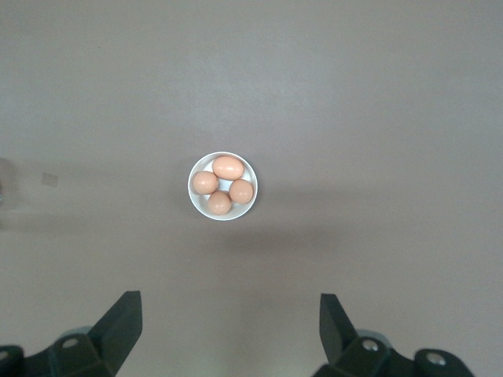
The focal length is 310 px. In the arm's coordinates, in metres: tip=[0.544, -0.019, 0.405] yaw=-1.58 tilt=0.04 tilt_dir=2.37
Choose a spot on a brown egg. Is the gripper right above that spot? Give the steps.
Brown egg: pixel (241, 188)
Spot straight below the gripper: (251, 194)
Error right in the picture: about -0.016 m
Error up in the picture: about 0.009 m
Picture right, in the arm's axes = (cos(yaw), sin(yaw)) = (cos(-1.58), sin(-1.58)) = (-0.009, -1.000)
Picture up, in the arm's axes = (-sin(yaw), cos(yaw)) = (1.000, -0.009)
Move = error right * picture right + error up * picture up = -0.016 * (-0.009, -1.000) + 0.009 * (1.000, -0.009) = (0.009, 0.016) m
Goal = tip + move = (0.544, -0.019) + (0.009, 0.016) = (0.553, -0.003) m
Distance to move = sqrt(0.009^2 + 0.016^2) = 0.018 m
Lined up (within 0.02 m)? 0.018 < 0.02, so yes
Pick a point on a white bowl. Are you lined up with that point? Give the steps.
White bowl: pixel (200, 200)
Spot straight below the gripper: (251, 194)
Error right in the picture: about -0.091 m
Error up in the picture: about -0.014 m
Picture right, in the arm's axes = (cos(yaw), sin(yaw)) = (cos(-1.58), sin(-1.58)) = (-0.009, -1.000)
Picture up, in the arm's axes = (-sin(yaw), cos(yaw)) = (1.000, -0.009)
Move = error right * picture right + error up * picture up = -0.091 * (-0.009, -1.000) + (-0.014) * (1.000, -0.009) = (-0.013, 0.091) m
Goal = tip + move = (0.544, -0.019) + (-0.013, 0.091) = (0.531, 0.072) m
Distance to move = sqrt((-0.013)^2 + 0.091^2) = 0.092 m
Lined up (within 0.02 m)? 0.092 >= 0.02, so no
